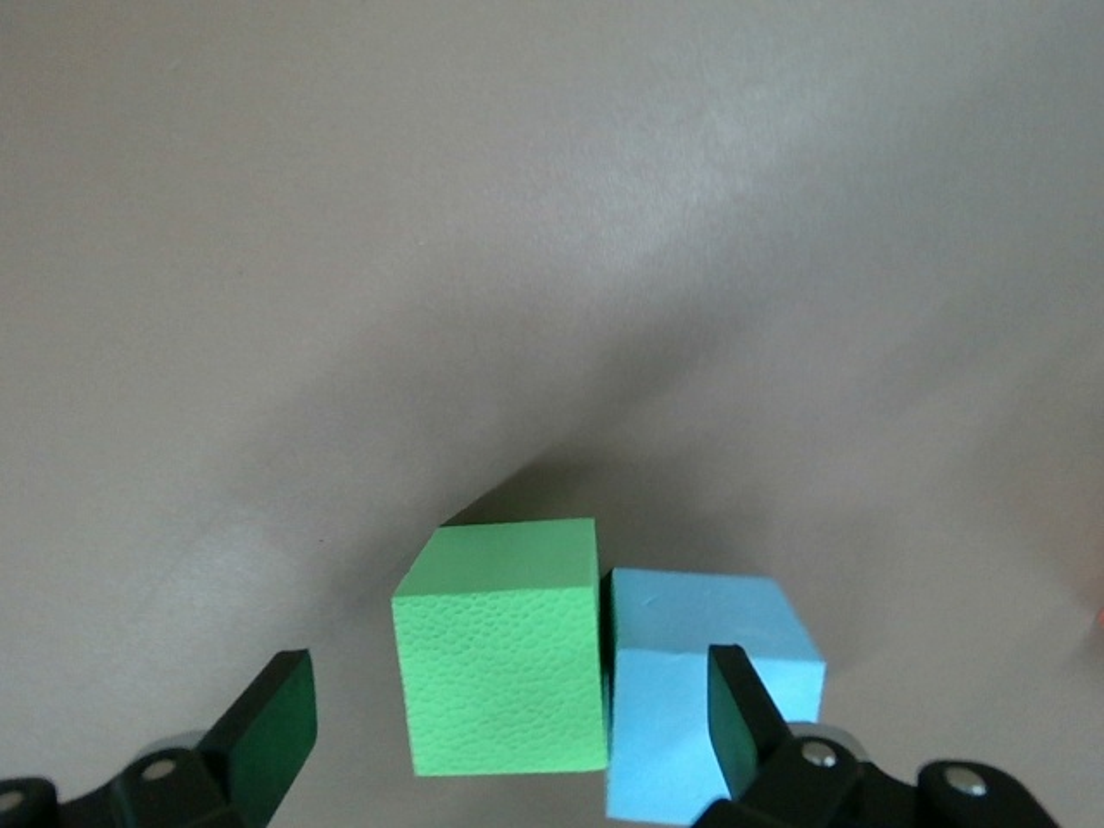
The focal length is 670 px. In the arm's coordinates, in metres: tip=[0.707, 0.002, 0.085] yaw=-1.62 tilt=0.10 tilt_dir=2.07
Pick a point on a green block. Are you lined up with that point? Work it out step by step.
Green block: at (495, 602)
Spot straight below the gripper: (526, 604)
Error right in the picture: about -0.010 m
Error up in the picture: about 0.001 m
Picture right, in the arm's axes = (cos(yaw), sin(yaw)) = (cos(-1.62), sin(-1.62)) = (-0.049, -0.999)
Picture up, in the arm's axes = (-sin(yaw), cos(yaw)) = (0.999, -0.049)
Move = error right * picture right + error up * picture up = -0.010 * (-0.049, -0.999) + 0.001 * (0.999, -0.049) = (0.001, 0.010) m
Target = tip + move = (0.707, 0.002) + (0.001, 0.010) = (0.708, 0.012) m
Distance to move = sqrt(0.001^2 + 0.010^2) = 0.010 m
Lined up (within 0.02 m)? 0.010 < 0.02, so yes
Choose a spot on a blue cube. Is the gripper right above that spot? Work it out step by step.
Blue cube: at (668, 613)
Spot straight below the gripper: (526, 604)
Error right in the picture: about 0.043 m
Error up in the picture: about -0.016 m
Picture right, in the arm's axes = (cos(yaw), sin(yaw)) = (cos(-1.62), sin(-1.62)) = (-0.049, -0.999)
Picture up, in the arm's axes = (-sin(yaw), cos(yaw)) = (0.999, -0.049)
Move = error right * picture right + error up * picture up = 0.043 * (-0.049, -0.999) + (-0.016) * (0.999, -0.049) = (-0.018, -0.042) m
Target = tip + move = (0.707, 0.002) + (-0.018, -0.042) = (0.689, -0.040) m
Distance to move = sqrt((-0.018)^2 + (-0.042)^2) = 0.046 m
Lined up (within 0.02 m)? 0.046 >= 0.02, so no
